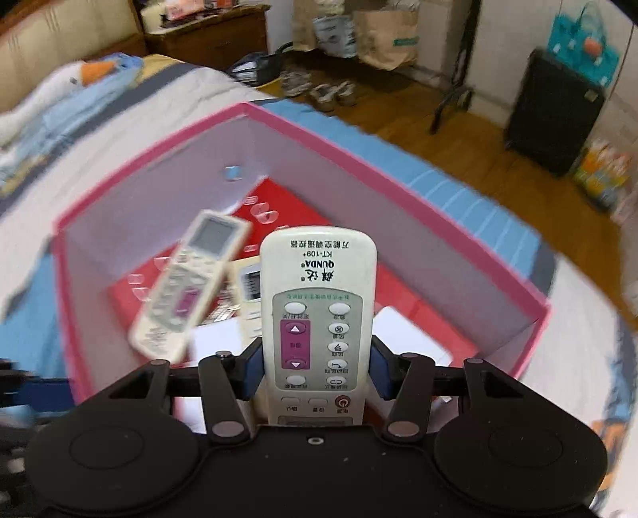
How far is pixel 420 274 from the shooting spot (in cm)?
19.5

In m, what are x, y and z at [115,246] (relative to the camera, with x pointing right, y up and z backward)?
(-0.196, 0.031, -0.242)

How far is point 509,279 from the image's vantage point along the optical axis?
0.442 feet

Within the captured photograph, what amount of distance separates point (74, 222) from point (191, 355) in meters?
0.160

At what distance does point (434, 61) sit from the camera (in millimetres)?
1113

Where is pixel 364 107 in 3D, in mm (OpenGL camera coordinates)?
(222, 767, -1159)

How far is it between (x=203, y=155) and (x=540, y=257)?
374 mm

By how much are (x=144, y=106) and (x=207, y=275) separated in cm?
51.4

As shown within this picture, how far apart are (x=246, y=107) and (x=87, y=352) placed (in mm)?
245

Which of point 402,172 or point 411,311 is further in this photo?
point 402,172

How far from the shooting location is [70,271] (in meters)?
0.161

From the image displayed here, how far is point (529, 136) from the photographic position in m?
0.923

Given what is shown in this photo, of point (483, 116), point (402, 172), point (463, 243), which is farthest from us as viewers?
point (483, 116)

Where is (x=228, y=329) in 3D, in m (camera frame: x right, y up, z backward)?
(-0.062, -0.037, -0.206)

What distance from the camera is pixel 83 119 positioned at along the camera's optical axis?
48.7cm

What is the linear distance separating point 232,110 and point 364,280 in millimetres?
235

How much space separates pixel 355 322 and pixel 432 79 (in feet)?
5.271

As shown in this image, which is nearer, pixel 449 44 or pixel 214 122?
pixel 214 122

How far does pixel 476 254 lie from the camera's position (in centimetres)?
14.7

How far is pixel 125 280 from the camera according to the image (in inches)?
9.26

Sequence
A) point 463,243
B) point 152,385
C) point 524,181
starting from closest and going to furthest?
point 152,385 → point 463,243 → point 524,181

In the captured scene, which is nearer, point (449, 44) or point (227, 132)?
point (227, 132)

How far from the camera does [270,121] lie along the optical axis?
0.229m
